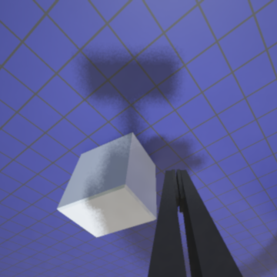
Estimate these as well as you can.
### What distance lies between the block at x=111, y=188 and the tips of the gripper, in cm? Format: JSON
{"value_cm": 4.8}

